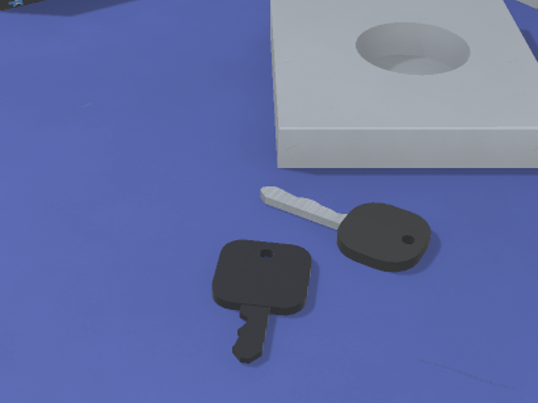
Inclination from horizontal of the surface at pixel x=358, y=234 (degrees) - 0°
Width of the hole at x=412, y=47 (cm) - 4.1 centimeters
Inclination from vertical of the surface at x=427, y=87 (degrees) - 90°
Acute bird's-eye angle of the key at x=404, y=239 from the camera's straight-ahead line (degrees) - 61°
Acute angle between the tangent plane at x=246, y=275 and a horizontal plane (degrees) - 0°
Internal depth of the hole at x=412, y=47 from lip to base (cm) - 1.4 centimeters
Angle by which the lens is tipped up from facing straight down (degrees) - 52°
